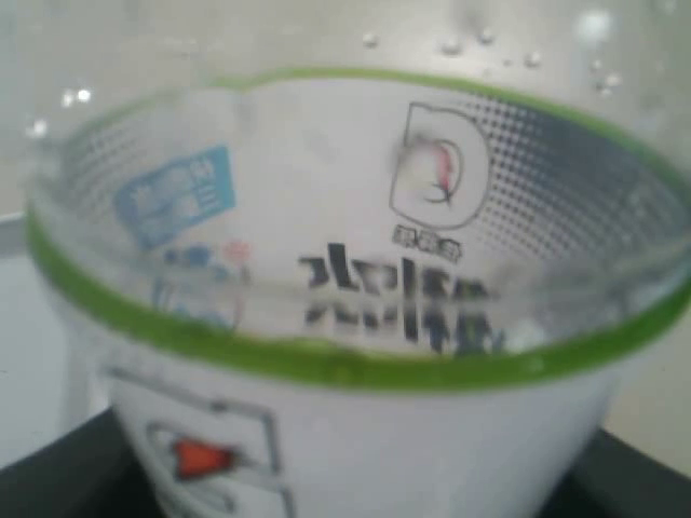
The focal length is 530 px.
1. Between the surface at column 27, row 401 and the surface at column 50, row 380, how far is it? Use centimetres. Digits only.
1.0
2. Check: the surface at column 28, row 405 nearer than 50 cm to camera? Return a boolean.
true
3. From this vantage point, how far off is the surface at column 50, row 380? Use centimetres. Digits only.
20.9
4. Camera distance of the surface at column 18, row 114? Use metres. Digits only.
0.346
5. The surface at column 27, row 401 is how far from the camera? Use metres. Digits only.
0.203
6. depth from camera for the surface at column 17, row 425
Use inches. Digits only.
7.7
